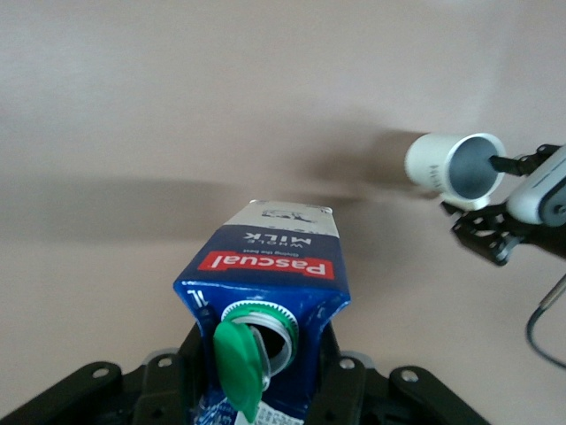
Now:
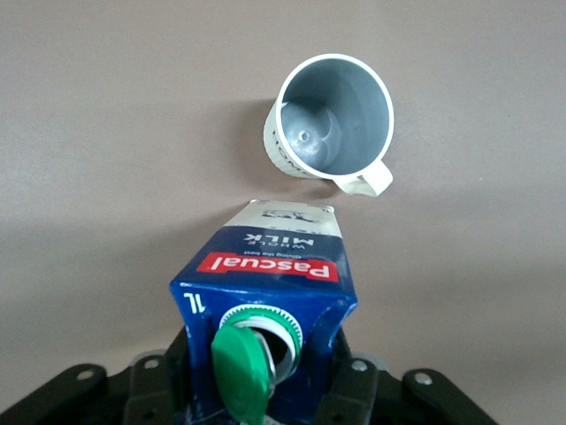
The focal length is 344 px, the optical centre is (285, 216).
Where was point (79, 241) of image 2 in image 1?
[285, 198]
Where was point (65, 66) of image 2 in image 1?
[305, 90]
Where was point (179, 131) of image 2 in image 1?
[358, 143]
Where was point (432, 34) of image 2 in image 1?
[520, 109]
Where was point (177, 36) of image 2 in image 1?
[373, 83]
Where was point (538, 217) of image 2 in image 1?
hidden
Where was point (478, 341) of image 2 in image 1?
[487, 303]
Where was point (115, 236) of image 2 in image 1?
[305, 199]
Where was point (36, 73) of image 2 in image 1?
[288, 91]
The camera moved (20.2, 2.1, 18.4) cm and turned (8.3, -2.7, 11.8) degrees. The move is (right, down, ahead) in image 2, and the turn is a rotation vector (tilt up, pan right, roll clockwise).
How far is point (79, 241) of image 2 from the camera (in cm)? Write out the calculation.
In image 1: (285, 198)
Lens distortion: small
Without the rotation = (285, 198) rotated by (-8.3, 2.7, -11.8) degrees = (303, 246)
Disparity in x = 303 − 79 = 224 px
Pixels from centre = 303 − 285 = 18 px
Depth = (focal length × move right − pixels from centre × move ahead) / disparity = (344 × 20.2 − 18 × 18.4) / 224 = (6948.8 − 331.2) / 224 = 6617.6 / 224 = 29.5 cm
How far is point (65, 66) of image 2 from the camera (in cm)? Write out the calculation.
In image 1: (305, 90)
Lens distortion: small
Without the rotation = (305, 90) rotated by (-8.3, 2.7, -11.8) degrees = (300, 141)
Disparity in x = 300 − 65 = 235 px
Pixels from centre = 300 − 285 = 15 px
Depth = (focal length × move right − pixels from centre × move ahead) / disparity = (344 × 20.2 − 15 × 18.4) / 235 = (6948.8 − 276) / 235 = 6672.8 / 235 = 28.4 cm
